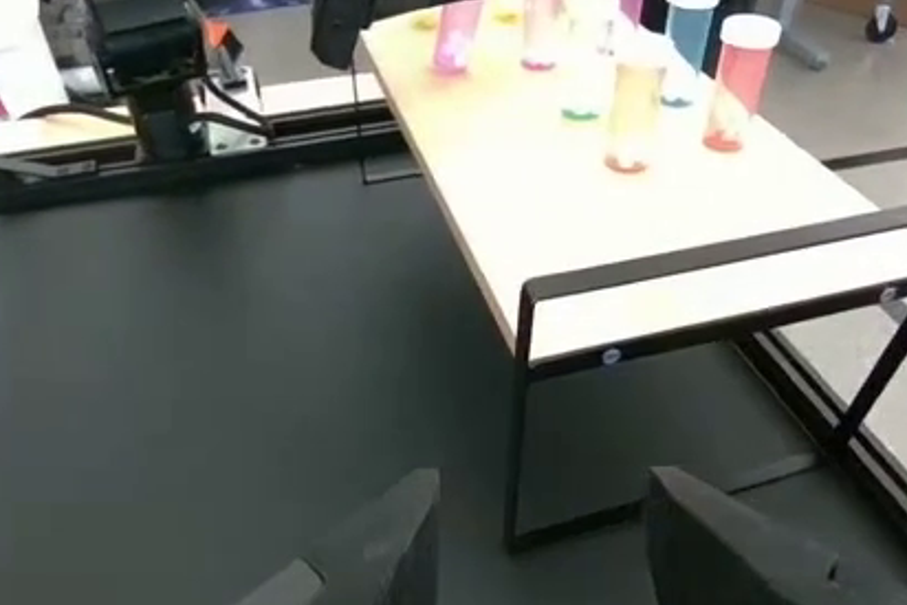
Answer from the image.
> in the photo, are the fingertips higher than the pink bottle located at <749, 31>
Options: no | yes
no
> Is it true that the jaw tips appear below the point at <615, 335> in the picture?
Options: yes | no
yes
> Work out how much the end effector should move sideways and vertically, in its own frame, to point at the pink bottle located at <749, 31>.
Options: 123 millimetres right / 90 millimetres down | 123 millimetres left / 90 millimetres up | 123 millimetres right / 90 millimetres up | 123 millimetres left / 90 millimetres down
123 millimetres right / 90 millimetres up
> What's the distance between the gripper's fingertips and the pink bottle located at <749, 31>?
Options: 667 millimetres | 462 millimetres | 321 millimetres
321 millimetres
